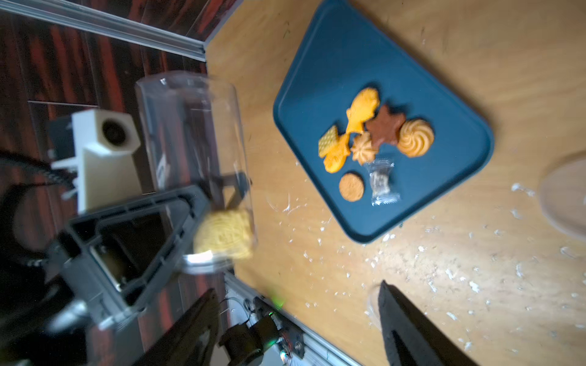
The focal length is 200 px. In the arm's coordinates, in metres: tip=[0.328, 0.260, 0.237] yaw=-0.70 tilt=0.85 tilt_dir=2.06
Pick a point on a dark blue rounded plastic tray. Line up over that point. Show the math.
Dark blue rounded plastic tray: pixel (349, 53)
Spot straight below the gripper: (432, 204)
Offset right in the picture ≈ -0.124 m
Offset up in the picture ≈ 0.186 m
Picture right, in the arm's axes = (cos(yaw), sin(yaw)) = (cos(-0.70), sin(-0.70)) = (0.765, -0.644)
Picture up, in the arm's axes = (-sin(yaw), cos(yaw)) = (0.644, 0.765)
Move = offset right × picture right + offset up × picture up = -0.124 × (0.765, -0.644) + 0.186 × (0.644, 0.765) = (0.025, 0.222) m
Goal = tip + move = (0.328, 0.260) + (0.025, 0.222) = (0.353, 0.482) m
Distance to move = √(0.025² + 0.222²) = 0.223 m
Lined up already (within 0.02 m)? 0.223 ≥ 0.02, so no
